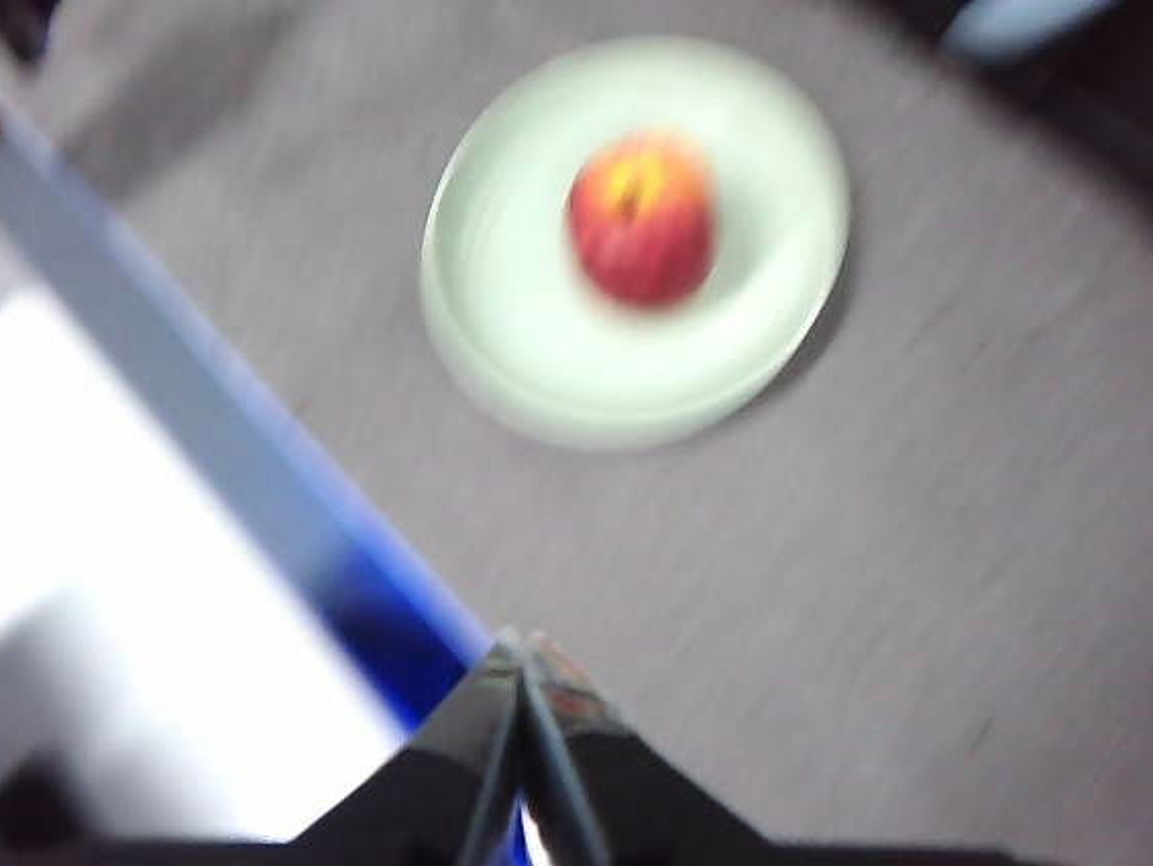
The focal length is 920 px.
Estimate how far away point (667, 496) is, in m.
0.431
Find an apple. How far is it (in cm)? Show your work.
Pixel: (640, 217)
Edges: (634, 135), (645, 308)
Size in the image = √((645 − 634)² + (308 − 135)²) = 173 px
Real size ≈ 7.6 cm
Distance from the camera = focal length × real size / size in the image = 920 × 7.6 / 173 = 40.4 cm
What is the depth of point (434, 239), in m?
0.470
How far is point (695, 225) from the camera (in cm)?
39.8
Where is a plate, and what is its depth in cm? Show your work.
Pixel: (528, 329)
Edges: (453, 154), (808, 331)
Size in the image = √((808 − 453)² + (331 − 154)²) = 397 px
Real size ≈ 20.1 cm
Distance from the camera = focal length × real size / size in the image = 920 × 20.1 / 397 = 46.6 cm
